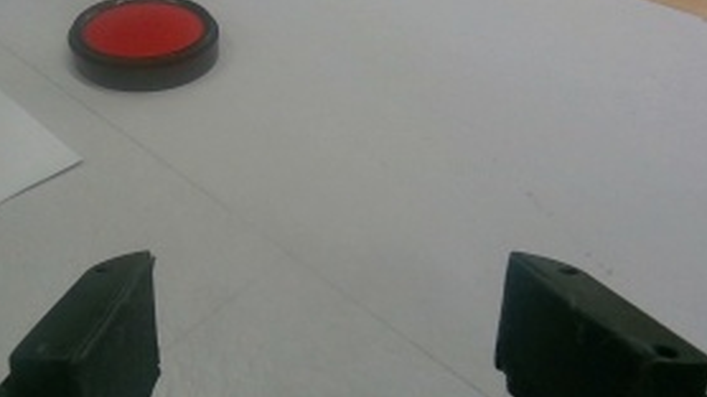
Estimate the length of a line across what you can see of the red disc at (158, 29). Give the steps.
True size ≈ 5.6 cm
Edge pixels: (82, 29), (204, 29)
Size in pixels = 204 − 82 = 122 px
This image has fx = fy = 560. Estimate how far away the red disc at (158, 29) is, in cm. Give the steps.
Distance from the camera = focal length × true size ÷ size in pixels = 560 × 5.6 ÷ 122 = 25.7 cm
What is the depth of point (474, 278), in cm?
18.0
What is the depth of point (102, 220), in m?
0.19
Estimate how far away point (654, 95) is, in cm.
25.6
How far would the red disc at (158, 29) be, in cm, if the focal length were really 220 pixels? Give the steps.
Distance from the camera = focal length × true size ÷ size in pixels = 220 × 5.6 ÷ 122 = 10.1 cm
